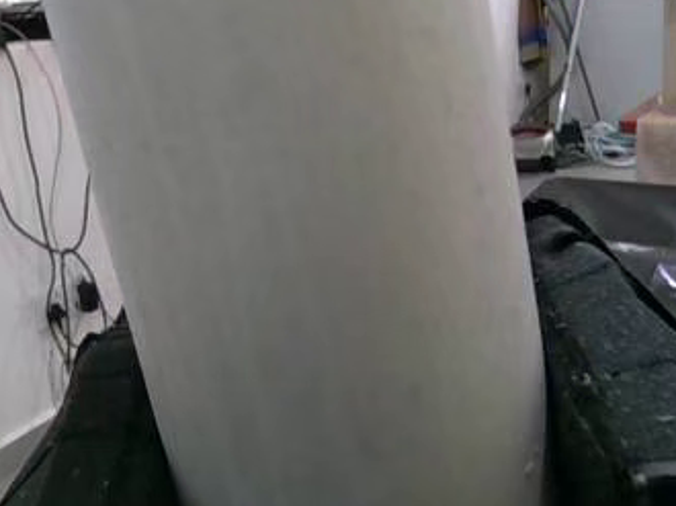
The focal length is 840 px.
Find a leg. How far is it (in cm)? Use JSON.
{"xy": [298, 121], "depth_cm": 5.5}
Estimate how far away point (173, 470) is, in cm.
6.6
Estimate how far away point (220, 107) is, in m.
0.055
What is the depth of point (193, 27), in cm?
5.4
